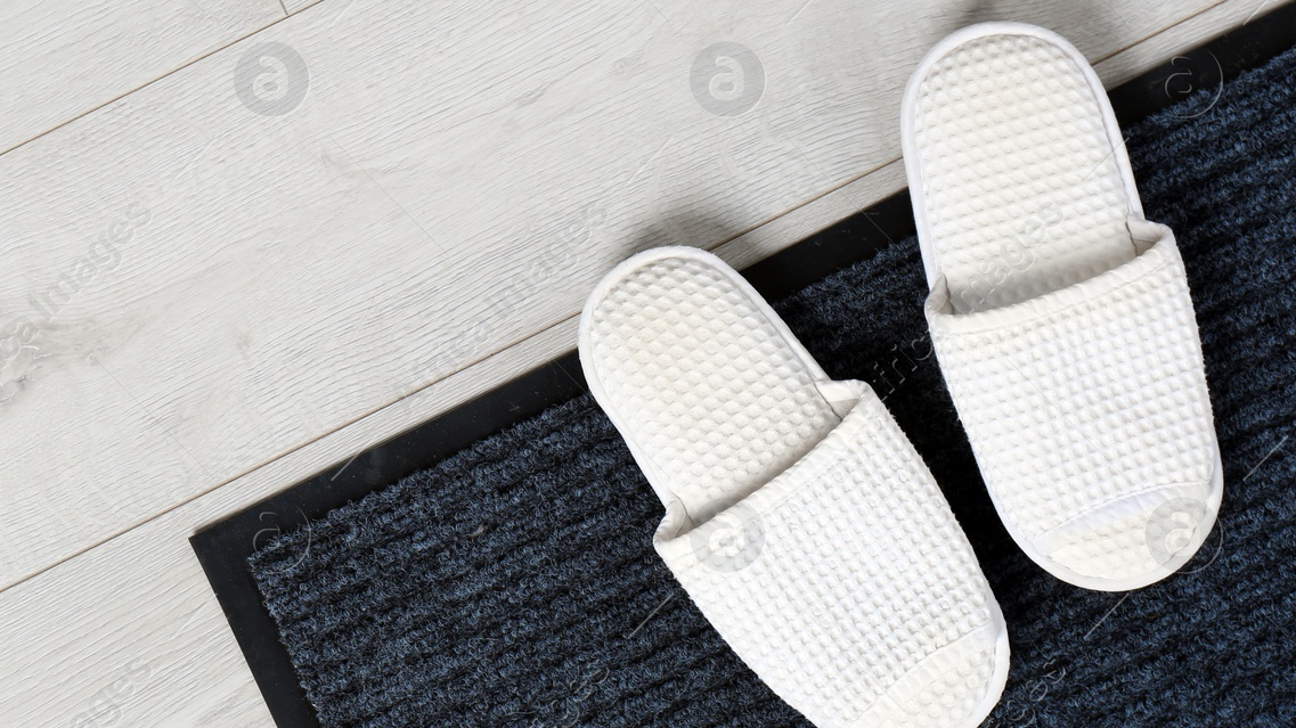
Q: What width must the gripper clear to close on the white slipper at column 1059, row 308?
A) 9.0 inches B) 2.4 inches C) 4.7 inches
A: C
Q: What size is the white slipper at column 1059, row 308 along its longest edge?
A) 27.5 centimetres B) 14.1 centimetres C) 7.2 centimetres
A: A
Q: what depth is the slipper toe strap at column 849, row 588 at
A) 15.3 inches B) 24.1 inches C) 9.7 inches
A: B
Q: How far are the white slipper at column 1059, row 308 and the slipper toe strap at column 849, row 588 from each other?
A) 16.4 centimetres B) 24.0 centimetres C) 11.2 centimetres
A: A
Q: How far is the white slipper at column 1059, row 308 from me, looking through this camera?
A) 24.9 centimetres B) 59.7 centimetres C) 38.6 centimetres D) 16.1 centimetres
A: B
